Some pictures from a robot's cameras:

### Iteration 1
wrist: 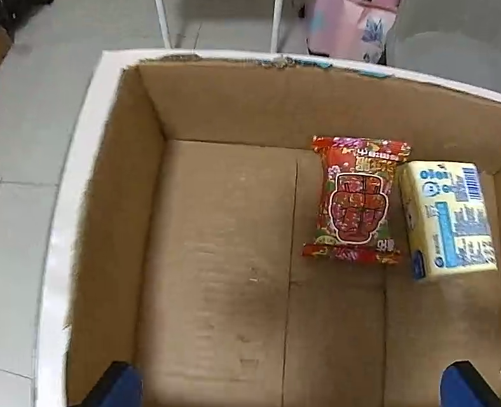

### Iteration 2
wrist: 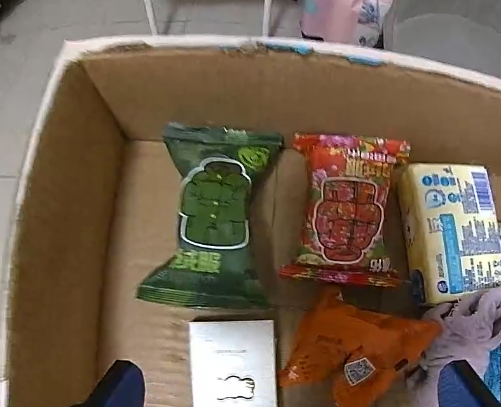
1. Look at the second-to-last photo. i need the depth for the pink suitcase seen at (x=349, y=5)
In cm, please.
87.3
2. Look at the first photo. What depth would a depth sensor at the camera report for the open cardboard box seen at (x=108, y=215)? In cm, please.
24.2
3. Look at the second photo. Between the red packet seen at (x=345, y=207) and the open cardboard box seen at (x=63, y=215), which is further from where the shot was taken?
red packet
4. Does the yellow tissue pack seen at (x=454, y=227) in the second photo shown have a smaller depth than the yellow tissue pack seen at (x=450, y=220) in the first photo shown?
Yes.
